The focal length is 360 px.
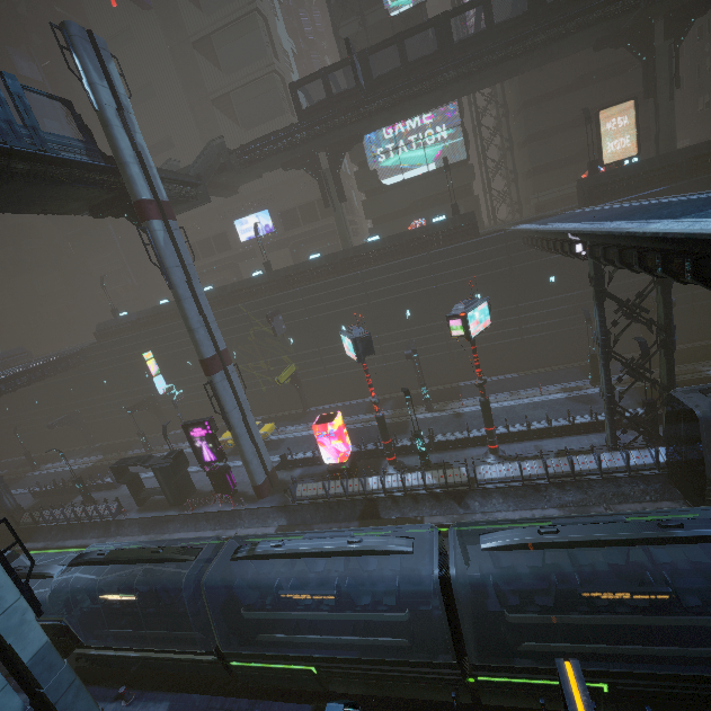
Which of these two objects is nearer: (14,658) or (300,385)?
(14,658)

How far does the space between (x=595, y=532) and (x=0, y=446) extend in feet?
230

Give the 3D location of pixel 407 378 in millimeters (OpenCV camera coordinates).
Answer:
(4891, 2103, 34086)

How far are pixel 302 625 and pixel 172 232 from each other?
20.1 meters

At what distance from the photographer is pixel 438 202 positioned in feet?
129

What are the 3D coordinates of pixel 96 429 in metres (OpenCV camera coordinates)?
(-32.60, 9.32, 45.38)

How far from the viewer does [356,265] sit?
32.1 m

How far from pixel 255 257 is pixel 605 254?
4340 cm

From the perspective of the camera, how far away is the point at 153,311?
3844cm

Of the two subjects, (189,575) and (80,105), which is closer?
(189,575)

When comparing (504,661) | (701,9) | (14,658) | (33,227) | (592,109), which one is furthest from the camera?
(33,227)

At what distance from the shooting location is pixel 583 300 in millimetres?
28512

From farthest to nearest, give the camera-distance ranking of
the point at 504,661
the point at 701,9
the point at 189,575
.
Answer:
1. the point at 701,9
2. the point at 189,575
3. the point at 504,661

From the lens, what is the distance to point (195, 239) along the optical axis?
5013 cm

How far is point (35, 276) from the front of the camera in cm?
5795

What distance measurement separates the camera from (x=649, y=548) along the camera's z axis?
10126mm

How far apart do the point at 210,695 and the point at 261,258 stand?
1751 inches

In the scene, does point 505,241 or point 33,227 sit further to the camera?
point 33,227

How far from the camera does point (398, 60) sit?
33.7m

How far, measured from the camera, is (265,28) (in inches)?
1664

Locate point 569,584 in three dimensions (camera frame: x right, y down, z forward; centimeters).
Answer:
(611, 652, 1028)

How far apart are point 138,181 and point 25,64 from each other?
48.0 m

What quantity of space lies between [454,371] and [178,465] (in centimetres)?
2388
